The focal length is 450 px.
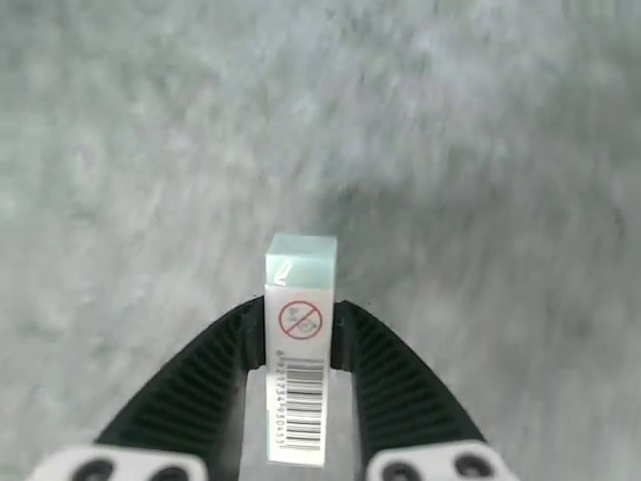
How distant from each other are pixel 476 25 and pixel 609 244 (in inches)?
3.11

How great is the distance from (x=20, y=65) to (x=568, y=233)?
166 mm

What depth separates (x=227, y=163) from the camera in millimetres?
133

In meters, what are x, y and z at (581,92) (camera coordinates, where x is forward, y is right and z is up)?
(0.125, 0.069, 0.041)

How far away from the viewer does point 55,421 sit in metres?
0.170

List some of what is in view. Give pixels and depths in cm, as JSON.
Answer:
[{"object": "sleeved eraser", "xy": [299, 264], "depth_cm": 11.3}]

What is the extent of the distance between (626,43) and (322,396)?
0.414 ft

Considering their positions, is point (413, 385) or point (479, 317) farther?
point (479, 317)

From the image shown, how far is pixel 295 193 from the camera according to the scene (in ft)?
0.448

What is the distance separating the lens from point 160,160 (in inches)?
5.24

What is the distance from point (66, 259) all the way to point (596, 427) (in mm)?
197

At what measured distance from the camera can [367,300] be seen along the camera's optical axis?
151mm

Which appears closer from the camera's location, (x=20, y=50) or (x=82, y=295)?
(x=20, y=50)

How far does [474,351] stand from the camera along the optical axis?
15.8cm

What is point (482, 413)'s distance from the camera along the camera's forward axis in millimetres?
168

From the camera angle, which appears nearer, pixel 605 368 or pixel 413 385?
pixel 413 385

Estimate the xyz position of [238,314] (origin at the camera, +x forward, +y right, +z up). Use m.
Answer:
(0.120, -0.024, -0.019)

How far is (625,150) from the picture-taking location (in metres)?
0.131
